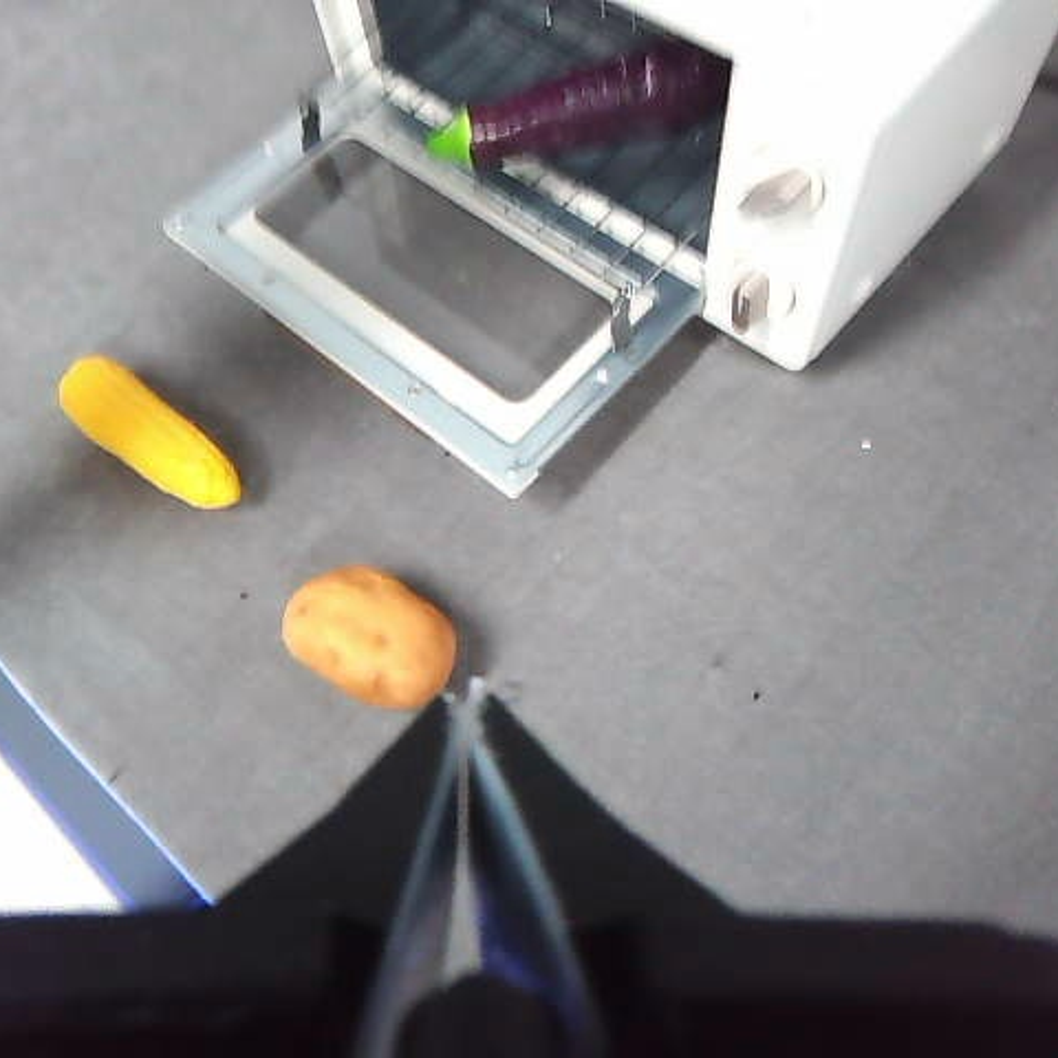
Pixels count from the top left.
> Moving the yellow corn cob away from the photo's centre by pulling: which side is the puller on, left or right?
left
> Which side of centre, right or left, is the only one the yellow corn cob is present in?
left
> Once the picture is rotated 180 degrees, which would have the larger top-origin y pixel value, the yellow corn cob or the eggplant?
the eggplant
